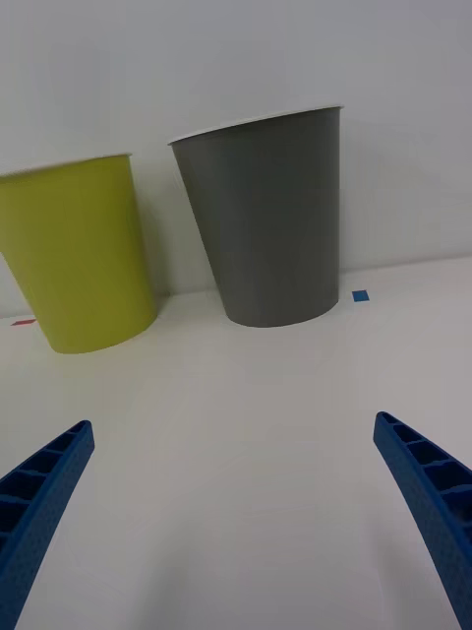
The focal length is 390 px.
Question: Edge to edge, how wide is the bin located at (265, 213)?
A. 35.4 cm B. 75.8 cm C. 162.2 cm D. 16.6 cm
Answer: D. 16.6 cm

